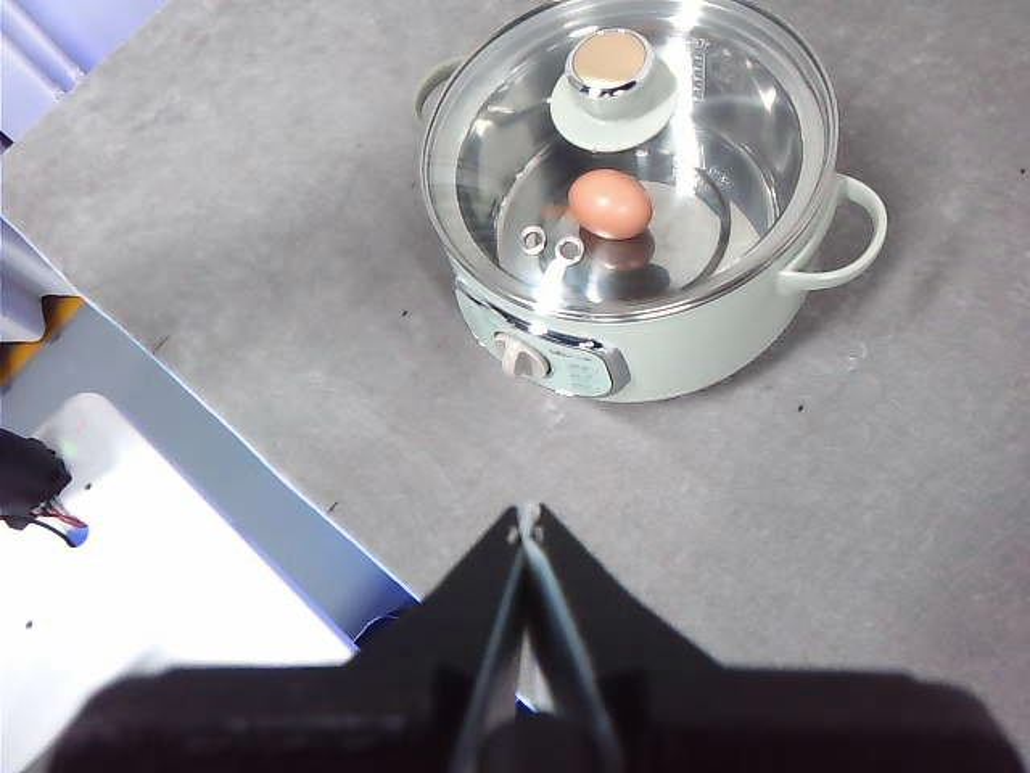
Operator: If the photo were mistakenly rotated 180 degrees and then flipped top-to-bottom, which side of centre would the lid at [713, 105] be on, right or left?
Robot: left
Operator: If the lid at [713, 105] were pushed toward the right edge of the photo, would it get horizontally farther from the knob at [520, 361]?
Robot: yes
